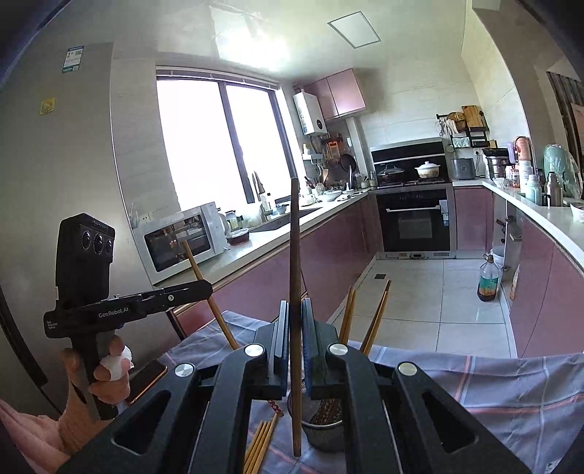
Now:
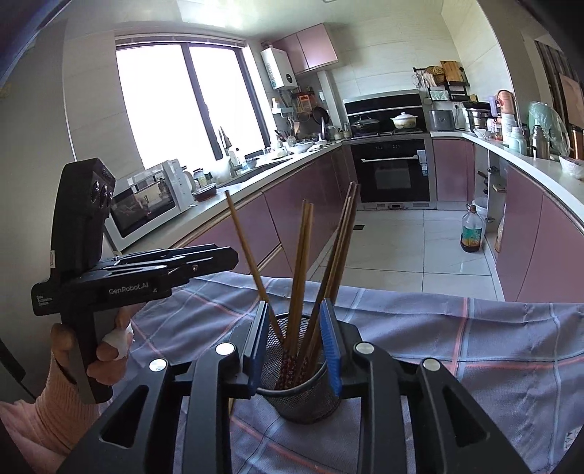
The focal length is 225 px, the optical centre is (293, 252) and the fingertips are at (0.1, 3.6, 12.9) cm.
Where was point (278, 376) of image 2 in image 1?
[315, 415]
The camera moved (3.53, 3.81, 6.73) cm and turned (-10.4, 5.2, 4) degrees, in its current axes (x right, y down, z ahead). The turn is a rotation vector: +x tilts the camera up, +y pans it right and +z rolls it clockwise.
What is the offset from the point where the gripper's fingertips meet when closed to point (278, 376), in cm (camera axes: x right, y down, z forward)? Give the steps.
Same point in image 1: (315, 415)
Lens distortion: too large to triangulate
Depth by eye ≈ 21.1 cm
Right of the camera ≈ -1.6 cm
Down from the camera ≈ 13.1 cm
From the fingertips = (right, down, depth) - fingertips = (-1.6, 13.1, 21.1) - (0.1, 3.6, 12.9) = (-1.7, 9.5, 8.2) cm
Is that point where the fingertips would close? no
